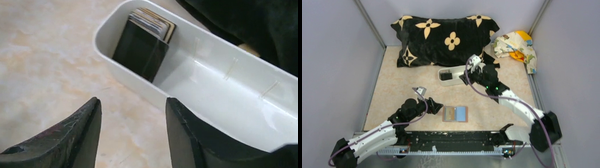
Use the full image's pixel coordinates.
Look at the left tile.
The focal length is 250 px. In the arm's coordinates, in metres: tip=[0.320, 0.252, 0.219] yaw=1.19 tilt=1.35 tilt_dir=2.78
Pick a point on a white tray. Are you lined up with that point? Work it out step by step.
White tray: at (241, 100)
Spot straight below the gripper: (149, 154)
Error right in the image ≈ 0.132 m
Error up in the image ≈ 0.070 m
Image right, in the arm's axes = (cos(yaw), sin(yaw)) = (cos(1.19), sin(1.19)) = (0.372, 0.928)
Image up, in the arm's axes = (-sin(yaw), cos(yaw)) = (-0.928, 0.372)
Move = error right · image right + error up · image up = 0.132 · (0.372, 0.928) + 0.070 · (-0.928, 0.372) = (-0.016, 0.149) m
New position = tip + move = (0.320, 0.252) + (-0.016, 0.149) = (0.304, 0.401) m
Length of the move = √((-0.016)² + 0.149²) = 0.150 m
Lined up (within 0.02 m)? 0.150 ≥ 0.02, so no
